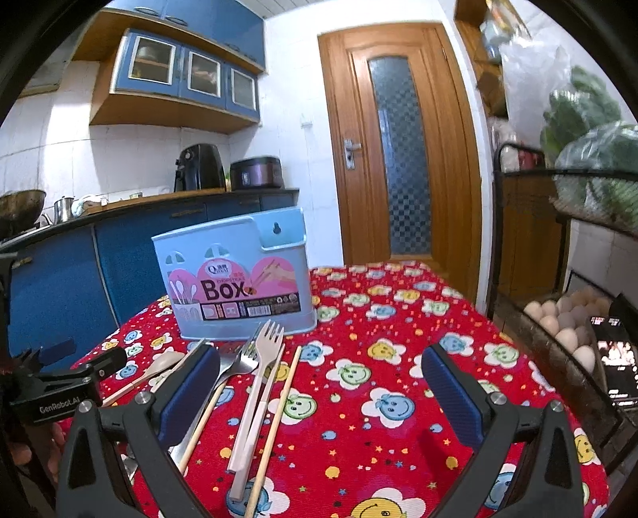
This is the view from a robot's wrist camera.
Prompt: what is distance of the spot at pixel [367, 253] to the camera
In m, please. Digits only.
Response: 1.49

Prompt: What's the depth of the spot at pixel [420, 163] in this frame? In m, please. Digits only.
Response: 1.21

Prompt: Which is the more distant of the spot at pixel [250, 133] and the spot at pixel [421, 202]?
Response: spot at pixel [250, 133]

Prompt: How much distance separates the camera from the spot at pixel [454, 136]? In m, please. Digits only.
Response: 1.08

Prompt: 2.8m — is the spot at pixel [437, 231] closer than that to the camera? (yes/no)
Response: yes

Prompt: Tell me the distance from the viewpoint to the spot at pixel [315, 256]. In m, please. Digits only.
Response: 1.66

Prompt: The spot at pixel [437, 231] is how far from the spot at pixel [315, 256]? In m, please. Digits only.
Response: 0.81

